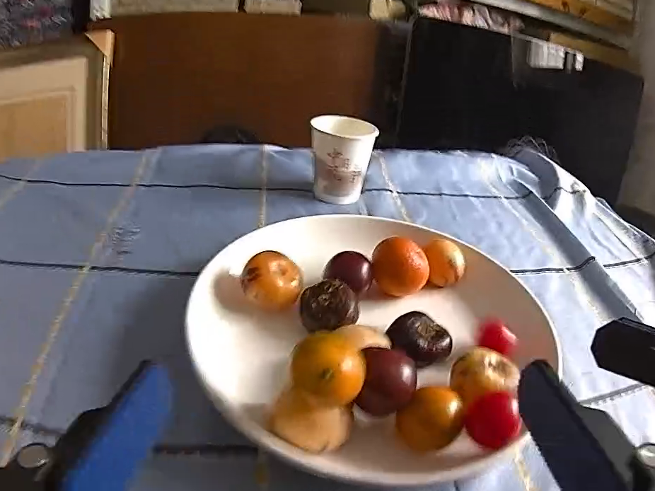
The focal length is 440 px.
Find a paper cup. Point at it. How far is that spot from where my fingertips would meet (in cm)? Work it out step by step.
Where the fingertips would meet: at (342, 359), depth ≈ 13.1 cm
Paper cup: at (343, 158), depth ≈ 45.0 cm
Ahead = object depth − fingertip depth = 45.0 − 13.1 = 31.9 cm
Right of the fingertips ≈ 0.0 cm
Down from the fingertips ≈ -12.5 cm
Total distance = √(ahead² + right² + down²) = √(31.9² + 0.0² + (-12.5)²) = 34.3 cm
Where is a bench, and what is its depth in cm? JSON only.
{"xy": [32, 275], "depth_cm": 30.7}
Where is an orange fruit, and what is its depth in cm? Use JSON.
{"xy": [329, 367], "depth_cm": 19.8}
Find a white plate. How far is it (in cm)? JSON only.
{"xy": [231, 272], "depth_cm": 31.4}
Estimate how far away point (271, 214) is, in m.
0.447
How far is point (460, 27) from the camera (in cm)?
110.7
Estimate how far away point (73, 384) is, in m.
0.233
